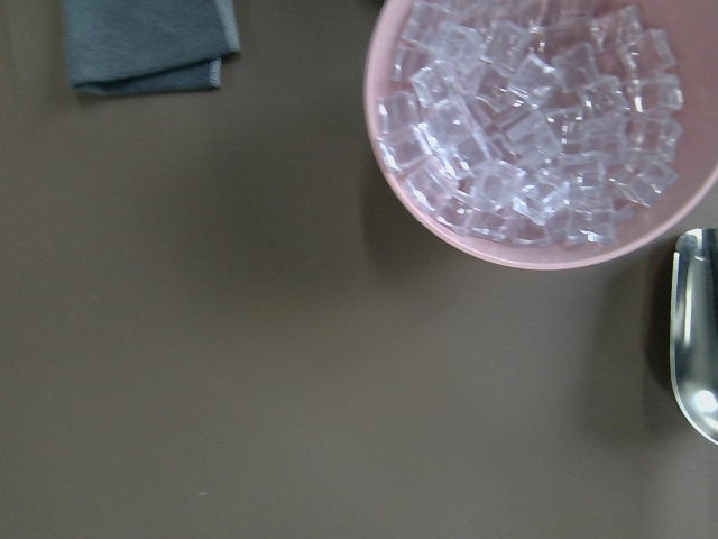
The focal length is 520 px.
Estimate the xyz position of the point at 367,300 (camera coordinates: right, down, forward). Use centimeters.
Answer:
(0.5, 2.5, 39.5)

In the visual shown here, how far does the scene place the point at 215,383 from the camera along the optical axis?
0.41 meters

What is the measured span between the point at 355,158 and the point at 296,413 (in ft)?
0.66

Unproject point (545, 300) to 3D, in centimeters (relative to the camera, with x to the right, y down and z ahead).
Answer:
(13.6, 2.4, 38.2)

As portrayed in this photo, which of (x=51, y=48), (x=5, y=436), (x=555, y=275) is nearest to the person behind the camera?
(x=555, y=275)

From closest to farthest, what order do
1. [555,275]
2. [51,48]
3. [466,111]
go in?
[466,111] < [555,275] < [51,48]

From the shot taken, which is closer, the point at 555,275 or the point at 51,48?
the point at 555,275

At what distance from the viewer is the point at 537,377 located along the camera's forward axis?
38.7 cm

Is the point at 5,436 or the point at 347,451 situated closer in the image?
the point at 347,451

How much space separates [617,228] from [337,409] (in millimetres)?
237

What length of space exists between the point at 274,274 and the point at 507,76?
0.707 feet

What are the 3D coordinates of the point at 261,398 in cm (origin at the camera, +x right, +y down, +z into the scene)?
(-7.8, 10.3, 40.9)

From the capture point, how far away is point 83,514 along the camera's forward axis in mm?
431

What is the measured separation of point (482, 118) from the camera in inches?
12.72

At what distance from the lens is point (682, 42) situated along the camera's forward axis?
0.31 m

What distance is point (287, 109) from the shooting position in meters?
0.39

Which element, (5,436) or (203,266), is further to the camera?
(5,436)

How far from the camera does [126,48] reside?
15.12 inches

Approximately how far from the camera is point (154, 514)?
0.42 m

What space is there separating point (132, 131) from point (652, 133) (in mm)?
365

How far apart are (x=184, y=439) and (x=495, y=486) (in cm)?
24.7

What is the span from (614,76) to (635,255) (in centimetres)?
12.7

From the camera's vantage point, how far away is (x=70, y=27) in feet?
1.26
